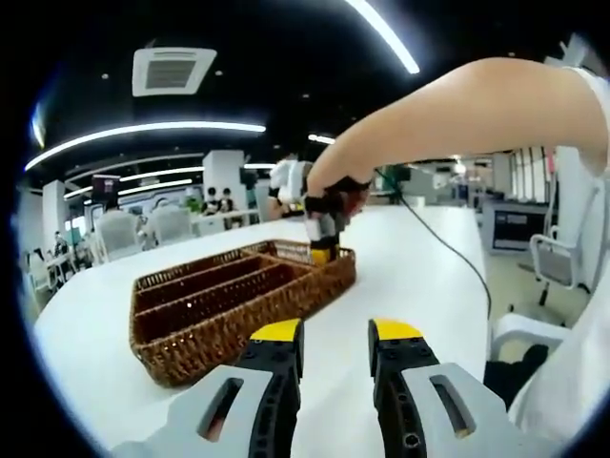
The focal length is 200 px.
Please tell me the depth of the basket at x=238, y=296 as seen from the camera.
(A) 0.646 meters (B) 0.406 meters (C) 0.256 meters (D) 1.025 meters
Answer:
C
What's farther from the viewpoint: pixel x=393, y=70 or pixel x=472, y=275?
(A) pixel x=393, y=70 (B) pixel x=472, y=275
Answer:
A
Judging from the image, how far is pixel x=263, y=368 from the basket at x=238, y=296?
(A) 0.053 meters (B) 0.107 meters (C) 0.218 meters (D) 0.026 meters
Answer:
C
